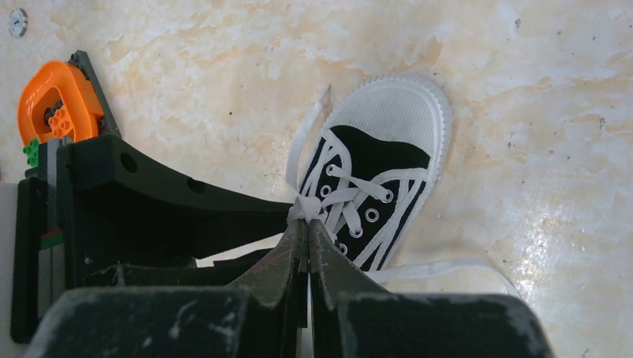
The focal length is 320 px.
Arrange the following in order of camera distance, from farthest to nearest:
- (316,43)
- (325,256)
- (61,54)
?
(61,54), (316,43), (325,256)

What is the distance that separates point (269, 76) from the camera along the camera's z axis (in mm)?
296

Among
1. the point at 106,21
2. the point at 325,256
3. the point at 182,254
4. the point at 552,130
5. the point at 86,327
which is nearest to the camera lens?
the point at 86,327

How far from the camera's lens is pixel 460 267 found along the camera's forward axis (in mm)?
236

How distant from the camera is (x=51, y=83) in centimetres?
38.1

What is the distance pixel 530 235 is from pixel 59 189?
25.8 centimetres

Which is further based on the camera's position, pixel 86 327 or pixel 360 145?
pixel 360 145

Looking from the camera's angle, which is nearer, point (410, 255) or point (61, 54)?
point (410, 255)

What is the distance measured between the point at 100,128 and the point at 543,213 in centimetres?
44.3

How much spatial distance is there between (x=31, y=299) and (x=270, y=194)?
0.701 feet

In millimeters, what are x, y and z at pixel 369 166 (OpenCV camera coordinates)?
(35, -10, 215)

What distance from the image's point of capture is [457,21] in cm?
23.4

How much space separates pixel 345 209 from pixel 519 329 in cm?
17.8

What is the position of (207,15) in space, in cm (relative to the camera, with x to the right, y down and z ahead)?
(-11.0, -16.7, 32.3)

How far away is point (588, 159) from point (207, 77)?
321 millimetres

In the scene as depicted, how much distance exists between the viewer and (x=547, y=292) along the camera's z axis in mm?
215

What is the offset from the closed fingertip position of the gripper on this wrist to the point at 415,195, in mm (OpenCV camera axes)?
(67, -11, 58)

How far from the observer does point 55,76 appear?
0.379 meters

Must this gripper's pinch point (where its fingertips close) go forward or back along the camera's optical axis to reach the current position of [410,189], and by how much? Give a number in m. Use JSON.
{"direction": "forward", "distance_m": 0.054}

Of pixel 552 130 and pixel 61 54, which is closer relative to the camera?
pixel 552 130

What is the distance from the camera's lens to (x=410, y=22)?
0.809ft

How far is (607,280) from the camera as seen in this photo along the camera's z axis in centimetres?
20.3

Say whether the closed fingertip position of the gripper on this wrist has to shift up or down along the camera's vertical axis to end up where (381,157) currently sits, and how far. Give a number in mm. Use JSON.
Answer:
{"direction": "up", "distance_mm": 36}

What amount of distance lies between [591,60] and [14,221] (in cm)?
30.1

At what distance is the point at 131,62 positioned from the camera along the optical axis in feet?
1.205

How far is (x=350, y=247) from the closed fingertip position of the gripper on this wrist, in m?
0.066

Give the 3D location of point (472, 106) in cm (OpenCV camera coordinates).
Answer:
(11.2, -5.4, 23.1)
